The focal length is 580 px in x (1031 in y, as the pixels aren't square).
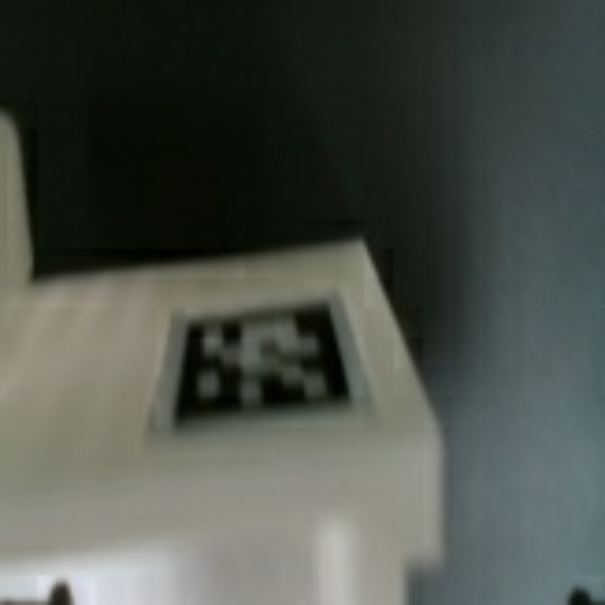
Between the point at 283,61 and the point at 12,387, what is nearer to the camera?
the point at 12,387

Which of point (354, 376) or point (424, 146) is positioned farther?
point (424, 146)

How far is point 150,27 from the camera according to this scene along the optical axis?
0.091m

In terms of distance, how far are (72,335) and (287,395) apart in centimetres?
3.5

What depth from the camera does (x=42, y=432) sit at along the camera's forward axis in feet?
0.211

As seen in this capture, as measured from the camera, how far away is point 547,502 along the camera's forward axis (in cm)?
10.9

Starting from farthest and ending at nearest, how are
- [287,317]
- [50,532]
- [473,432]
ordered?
[473,432] > [287,317] > [50,532]

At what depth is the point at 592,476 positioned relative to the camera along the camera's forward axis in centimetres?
10.8

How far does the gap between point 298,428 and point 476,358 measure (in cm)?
5.2

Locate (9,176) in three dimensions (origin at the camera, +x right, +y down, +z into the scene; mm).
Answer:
(-37, -9, 73)

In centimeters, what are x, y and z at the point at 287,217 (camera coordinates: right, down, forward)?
(-0.2, -0.8, 9.7)

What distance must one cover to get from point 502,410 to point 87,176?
0.244 ft

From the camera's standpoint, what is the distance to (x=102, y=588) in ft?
0.341

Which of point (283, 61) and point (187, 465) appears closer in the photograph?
point (187, 465)

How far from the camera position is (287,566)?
0.106 metres

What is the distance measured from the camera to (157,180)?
9.4cm

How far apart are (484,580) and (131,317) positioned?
70 mm

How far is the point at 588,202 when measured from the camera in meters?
0.100

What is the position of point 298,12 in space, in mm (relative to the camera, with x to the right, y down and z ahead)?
(-1, -25, 92)

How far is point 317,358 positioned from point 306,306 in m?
0.012

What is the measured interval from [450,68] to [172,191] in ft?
0.151

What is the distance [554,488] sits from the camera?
10.8 cm

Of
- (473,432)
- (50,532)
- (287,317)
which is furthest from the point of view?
(473,432)
